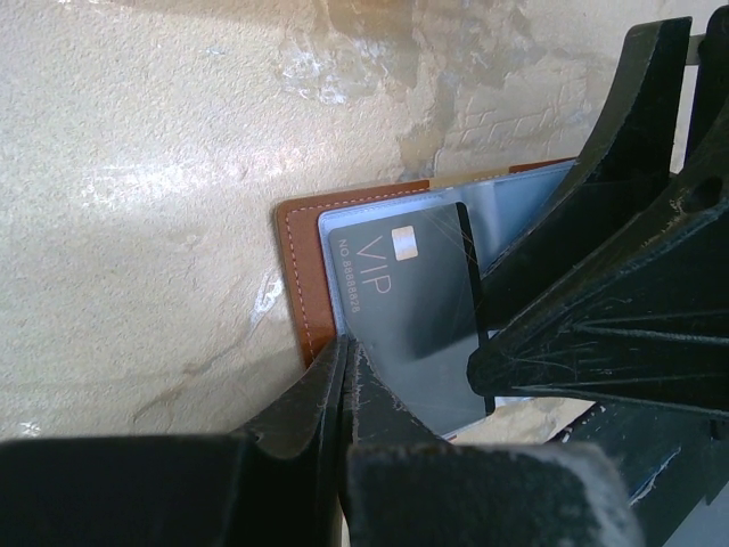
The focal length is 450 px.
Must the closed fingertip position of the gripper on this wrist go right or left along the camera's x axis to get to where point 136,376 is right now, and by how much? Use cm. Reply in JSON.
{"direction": "left", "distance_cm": 5.7}

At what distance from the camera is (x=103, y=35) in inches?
4.45

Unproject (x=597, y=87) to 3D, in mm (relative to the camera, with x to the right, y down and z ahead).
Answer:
(114, -96, 223)

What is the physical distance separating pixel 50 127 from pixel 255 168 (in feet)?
0.170

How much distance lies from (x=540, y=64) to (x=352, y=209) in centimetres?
12.4

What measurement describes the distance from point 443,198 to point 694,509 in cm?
29.6

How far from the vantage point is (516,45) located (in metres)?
0.191

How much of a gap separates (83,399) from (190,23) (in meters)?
0.107

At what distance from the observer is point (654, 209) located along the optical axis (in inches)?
4.40

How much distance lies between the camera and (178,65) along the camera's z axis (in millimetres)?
123

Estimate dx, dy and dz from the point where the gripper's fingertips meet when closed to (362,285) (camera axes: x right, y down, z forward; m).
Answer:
(0.005, -0.022, 0.000)

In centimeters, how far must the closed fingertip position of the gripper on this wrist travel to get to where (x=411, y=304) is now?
2.7

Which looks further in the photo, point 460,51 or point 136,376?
point 460,51

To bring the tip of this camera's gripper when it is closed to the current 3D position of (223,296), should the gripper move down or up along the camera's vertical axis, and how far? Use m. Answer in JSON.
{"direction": "up", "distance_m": 0.019}

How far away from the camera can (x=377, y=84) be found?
156mm

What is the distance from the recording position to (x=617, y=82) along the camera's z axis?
148mm

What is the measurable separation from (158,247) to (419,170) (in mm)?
95

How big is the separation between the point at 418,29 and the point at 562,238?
0.306ft

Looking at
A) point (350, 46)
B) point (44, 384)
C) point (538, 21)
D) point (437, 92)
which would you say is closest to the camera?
point (44, 384)

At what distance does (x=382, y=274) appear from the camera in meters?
0.150

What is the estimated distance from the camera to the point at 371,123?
15.6 centimetres

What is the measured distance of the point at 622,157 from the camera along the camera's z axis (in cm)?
14.3

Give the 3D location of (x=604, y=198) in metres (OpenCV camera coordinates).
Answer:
(0.078, -0.026, 0.148)

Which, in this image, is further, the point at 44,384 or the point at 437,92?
the point at 437,92

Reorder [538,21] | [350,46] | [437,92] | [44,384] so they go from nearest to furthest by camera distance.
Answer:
[44,384] < [350,46] < [437,92] < [538,21]

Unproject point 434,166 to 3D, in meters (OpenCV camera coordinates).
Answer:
(0.024, -0.043, 0.171)

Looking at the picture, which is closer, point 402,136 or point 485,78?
point 402,136
